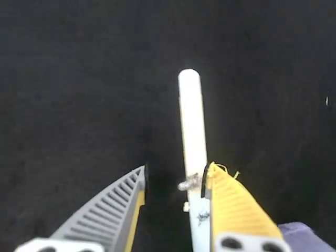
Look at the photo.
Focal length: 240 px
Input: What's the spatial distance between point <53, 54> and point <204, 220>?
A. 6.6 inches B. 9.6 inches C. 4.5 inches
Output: A
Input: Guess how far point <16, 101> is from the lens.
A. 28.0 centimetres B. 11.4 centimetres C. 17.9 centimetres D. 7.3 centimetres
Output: C
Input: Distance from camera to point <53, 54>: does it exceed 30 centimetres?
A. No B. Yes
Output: A
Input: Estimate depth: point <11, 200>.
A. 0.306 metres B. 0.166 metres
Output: B
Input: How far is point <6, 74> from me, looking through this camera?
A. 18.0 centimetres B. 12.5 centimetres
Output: A
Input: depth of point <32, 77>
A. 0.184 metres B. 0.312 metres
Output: A
